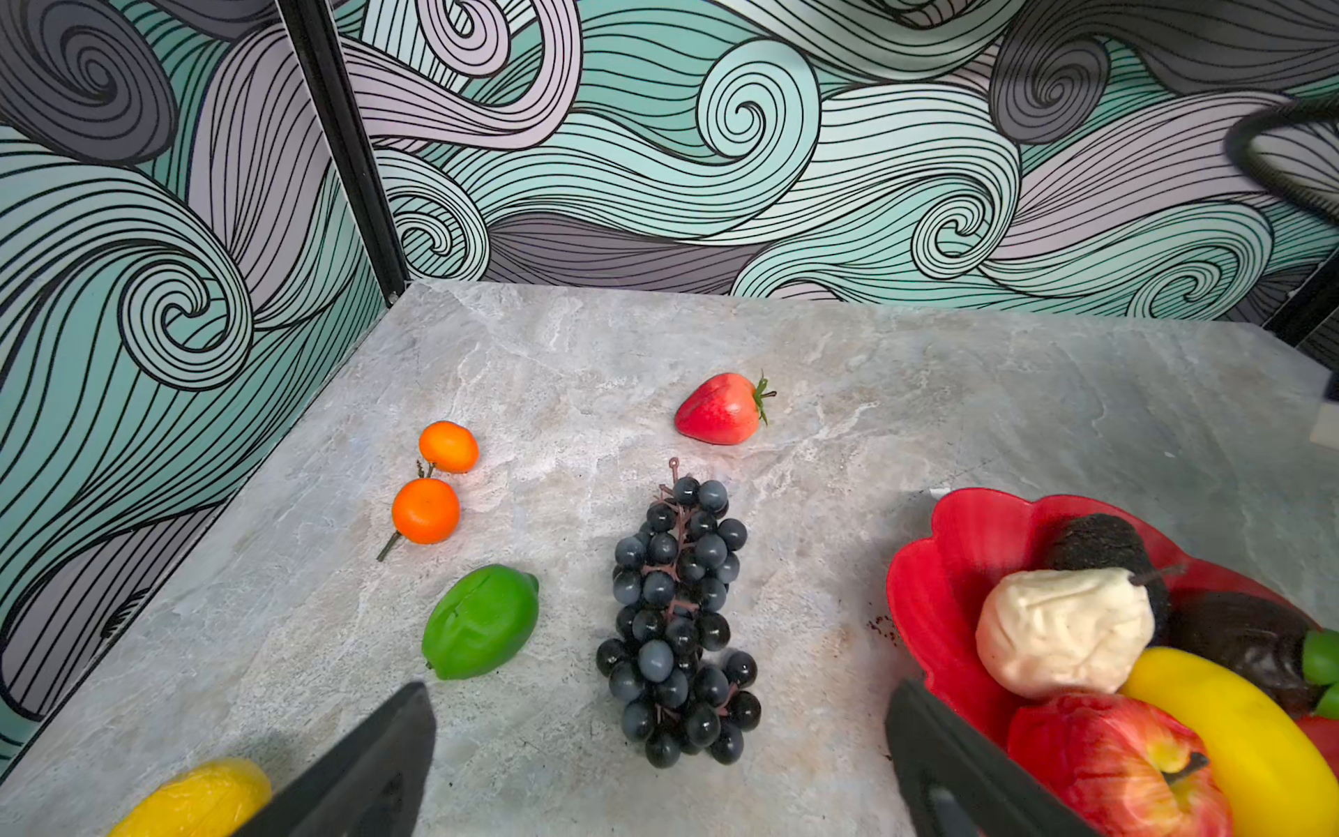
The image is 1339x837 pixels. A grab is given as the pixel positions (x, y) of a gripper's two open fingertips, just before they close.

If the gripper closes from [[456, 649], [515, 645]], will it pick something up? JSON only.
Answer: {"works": false, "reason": "too_narrow"}

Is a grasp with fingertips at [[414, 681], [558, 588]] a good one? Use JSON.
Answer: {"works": true}

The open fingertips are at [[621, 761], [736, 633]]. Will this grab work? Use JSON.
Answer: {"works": true}

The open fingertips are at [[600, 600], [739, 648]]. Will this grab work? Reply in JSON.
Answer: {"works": true}

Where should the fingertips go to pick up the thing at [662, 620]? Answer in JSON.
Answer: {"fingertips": [[597, 593], [744, 622]]}

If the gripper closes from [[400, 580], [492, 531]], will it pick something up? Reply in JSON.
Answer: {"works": false, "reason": "slips"}

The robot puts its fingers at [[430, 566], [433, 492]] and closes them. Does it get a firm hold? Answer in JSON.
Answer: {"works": true}

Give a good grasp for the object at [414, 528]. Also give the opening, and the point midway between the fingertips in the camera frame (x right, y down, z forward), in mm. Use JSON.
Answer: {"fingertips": [[388, 550], [476, 504]], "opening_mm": 63, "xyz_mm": [-164, 67, 339]}

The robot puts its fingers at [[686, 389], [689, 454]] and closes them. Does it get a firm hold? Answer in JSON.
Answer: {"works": false, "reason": "slips"}

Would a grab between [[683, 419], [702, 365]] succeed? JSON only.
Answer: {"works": false, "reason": "slips"}

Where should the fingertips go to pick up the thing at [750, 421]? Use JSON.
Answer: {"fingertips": [[670, 412], [771, 418]]}

